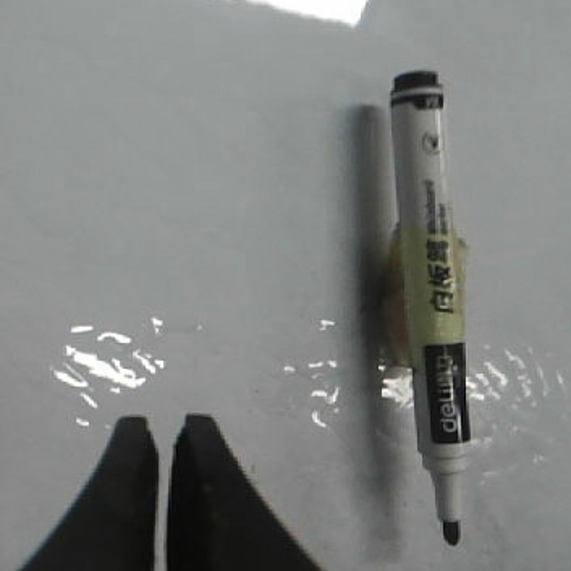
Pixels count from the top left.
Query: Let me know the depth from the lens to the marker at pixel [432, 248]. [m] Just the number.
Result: 0.227
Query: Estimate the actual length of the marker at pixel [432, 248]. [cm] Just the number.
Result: 14.1
